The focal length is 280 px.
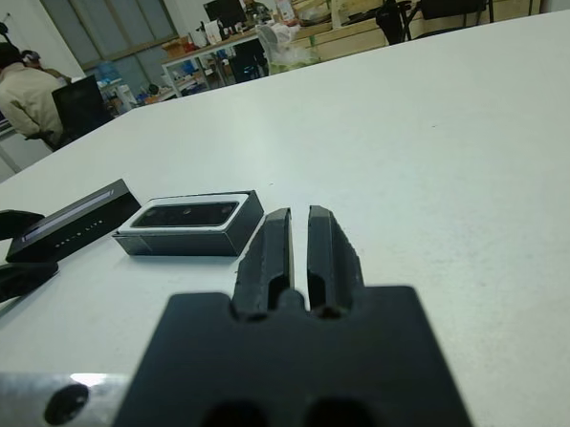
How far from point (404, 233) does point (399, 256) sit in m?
0.019

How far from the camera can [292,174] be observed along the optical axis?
264 mm

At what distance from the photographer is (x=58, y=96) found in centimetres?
182.2

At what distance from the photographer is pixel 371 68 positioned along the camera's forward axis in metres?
0.476

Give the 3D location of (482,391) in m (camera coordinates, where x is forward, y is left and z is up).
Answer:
(0.091, -0.068, -0.062)

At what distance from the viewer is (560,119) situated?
202mm

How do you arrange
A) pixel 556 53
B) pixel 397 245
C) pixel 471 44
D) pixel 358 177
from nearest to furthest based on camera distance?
pixel 397 245, pixel 358 177, pixel 556 53, pixel 471 44

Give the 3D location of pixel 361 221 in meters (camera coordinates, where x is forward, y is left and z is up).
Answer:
(0.182, -0.049, -0.005)

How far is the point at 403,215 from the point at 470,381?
9.9cm

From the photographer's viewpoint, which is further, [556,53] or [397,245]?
[556,53]

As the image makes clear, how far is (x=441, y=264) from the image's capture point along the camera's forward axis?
137 mm

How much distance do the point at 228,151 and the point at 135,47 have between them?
16.307 feet

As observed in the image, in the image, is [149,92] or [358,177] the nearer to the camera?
[358,177]

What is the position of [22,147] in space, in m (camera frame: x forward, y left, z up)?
(2.885, 2.573, 0.646)

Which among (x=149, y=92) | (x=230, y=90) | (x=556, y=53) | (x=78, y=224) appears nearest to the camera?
(x=78, y=224)

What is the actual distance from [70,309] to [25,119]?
2203 mm

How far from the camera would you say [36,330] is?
193 mm

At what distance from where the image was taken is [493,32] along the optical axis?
442 millimetres

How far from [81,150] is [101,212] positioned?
49.9 cm

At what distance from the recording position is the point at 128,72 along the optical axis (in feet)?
13.998

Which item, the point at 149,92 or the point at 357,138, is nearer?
the point at 357,138

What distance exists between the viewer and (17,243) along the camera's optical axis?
261 millimetres

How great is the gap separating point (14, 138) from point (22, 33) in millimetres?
1180
